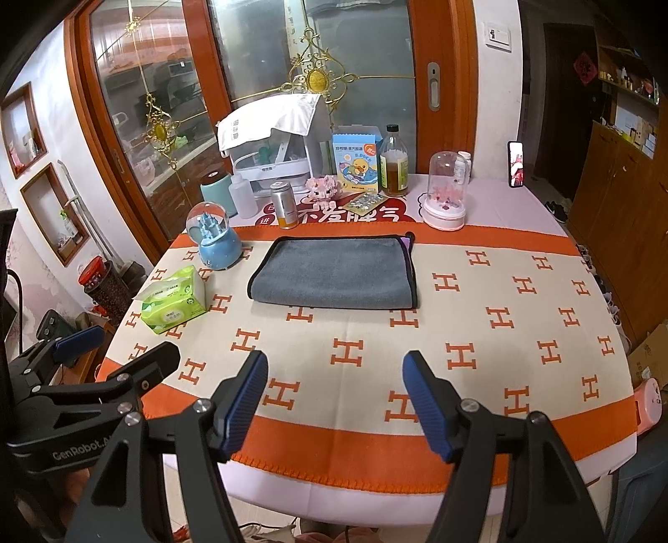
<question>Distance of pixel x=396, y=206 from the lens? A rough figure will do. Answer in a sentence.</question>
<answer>It's roughly 62 centimeters from the lens.</answer>
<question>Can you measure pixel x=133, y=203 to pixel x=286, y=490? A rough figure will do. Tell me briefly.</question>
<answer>146 centimeters</answer>
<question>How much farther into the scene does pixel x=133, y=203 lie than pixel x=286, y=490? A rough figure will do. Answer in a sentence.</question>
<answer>I'd say 76 centimeters.</answer>
